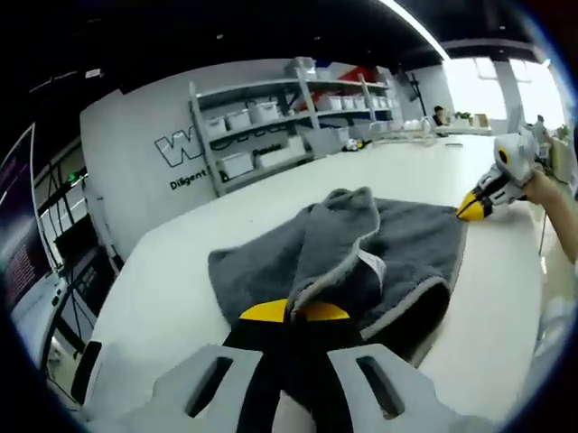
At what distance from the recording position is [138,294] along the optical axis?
0.286 m

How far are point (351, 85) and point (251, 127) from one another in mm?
2410

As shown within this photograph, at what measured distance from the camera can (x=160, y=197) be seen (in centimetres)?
213.9

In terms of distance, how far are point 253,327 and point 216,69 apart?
3.416m

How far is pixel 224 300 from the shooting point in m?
0.217

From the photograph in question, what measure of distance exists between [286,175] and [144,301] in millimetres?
903

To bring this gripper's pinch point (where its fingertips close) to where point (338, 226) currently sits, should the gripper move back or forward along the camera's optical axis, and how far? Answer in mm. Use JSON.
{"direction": "forward", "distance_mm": 134}

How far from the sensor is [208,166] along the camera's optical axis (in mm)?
2471

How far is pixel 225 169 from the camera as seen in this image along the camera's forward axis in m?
2.247

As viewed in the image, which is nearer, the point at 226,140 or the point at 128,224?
the point at 128,224

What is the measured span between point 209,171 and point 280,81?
1638 mm

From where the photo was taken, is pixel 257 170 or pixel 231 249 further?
pixel 257 170

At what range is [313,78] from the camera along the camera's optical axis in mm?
2493

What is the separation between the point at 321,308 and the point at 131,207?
2790 mm

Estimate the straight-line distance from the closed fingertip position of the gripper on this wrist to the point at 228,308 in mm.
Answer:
124

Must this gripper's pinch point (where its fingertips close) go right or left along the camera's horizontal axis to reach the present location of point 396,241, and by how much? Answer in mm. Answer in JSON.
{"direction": "right", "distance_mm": 133}

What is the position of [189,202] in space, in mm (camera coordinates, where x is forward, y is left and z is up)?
(2414, 1465, 196)

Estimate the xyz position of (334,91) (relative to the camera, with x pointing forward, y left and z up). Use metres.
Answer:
(3.391, -0.879, 2.661)

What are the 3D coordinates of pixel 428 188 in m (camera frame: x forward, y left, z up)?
(0.374, -0.324, 0.066)

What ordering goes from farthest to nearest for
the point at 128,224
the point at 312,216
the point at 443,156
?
the point at 128,224, the point at 443,156, the point at 312,216

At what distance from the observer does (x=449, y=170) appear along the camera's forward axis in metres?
0.441

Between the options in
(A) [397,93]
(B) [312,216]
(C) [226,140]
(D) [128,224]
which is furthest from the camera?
(A) [397,93]

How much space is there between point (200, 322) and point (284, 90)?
335.7cm

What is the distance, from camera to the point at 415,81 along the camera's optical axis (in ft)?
4.847

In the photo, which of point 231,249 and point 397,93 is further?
point 397,93

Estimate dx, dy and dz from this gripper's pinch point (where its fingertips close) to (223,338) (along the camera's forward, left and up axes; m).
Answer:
(0.048, 0.075, -0.086)

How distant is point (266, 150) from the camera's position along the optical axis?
9.591ft
